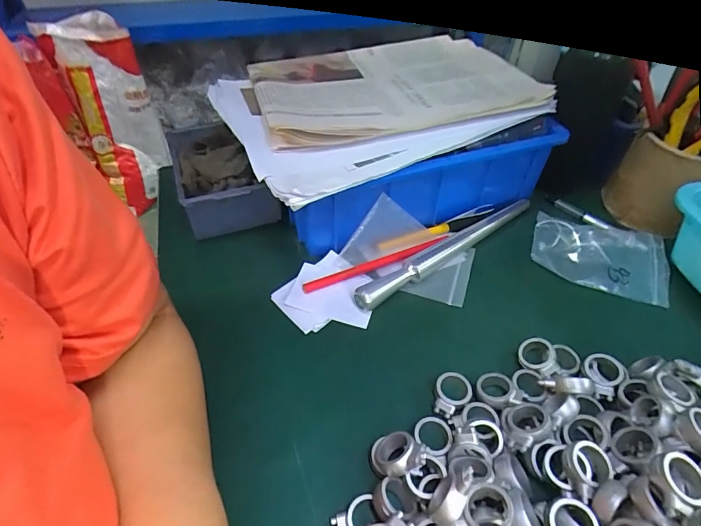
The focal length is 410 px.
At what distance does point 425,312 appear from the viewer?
14.09 inches

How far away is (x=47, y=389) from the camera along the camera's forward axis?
15.6 cm

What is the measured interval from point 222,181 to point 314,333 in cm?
19.4

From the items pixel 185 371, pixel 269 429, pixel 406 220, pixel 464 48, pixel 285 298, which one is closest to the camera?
pixel 185 371

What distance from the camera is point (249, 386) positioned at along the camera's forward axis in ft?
1.005

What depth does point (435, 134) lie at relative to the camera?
37.7 centimetres

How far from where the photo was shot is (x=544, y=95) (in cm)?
38.2

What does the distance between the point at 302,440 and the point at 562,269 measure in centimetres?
28.1

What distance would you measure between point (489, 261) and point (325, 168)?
182 millimetres

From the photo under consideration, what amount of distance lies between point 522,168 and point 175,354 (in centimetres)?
35.9

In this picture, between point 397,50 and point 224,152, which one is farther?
point 397,50

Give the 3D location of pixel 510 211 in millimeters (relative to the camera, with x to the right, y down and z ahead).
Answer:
(171, -55, 433)

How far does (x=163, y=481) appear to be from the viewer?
190 millimetres

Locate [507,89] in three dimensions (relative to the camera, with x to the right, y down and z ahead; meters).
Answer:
(0.165, -0.181, 0.426)

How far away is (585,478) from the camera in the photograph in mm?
230

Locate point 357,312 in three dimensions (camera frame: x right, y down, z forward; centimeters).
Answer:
(0.6, 4.2, 34.9)

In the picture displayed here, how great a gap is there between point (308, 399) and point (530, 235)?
0.275 metres

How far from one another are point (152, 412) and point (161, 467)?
3.0cm

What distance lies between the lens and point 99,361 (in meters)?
0.194

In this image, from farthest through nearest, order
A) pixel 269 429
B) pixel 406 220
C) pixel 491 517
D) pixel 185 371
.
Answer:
pixel 406 220 → pixel 269 429 → pixel 185 371 → pixel 491 517

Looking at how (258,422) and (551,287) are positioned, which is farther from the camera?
(551,287)

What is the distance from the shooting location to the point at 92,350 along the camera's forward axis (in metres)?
0.189
